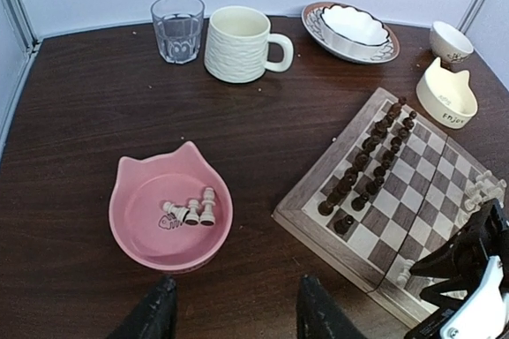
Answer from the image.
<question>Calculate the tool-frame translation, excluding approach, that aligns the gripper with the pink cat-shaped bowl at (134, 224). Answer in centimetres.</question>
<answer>11.2 cm to the left, 12.6 cm down</answer>
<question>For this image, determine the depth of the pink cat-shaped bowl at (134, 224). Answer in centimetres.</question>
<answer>30.2 cm</answer>
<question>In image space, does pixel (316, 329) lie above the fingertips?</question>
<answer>no</answer>
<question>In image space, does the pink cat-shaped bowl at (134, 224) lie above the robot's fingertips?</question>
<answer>yes</answer>
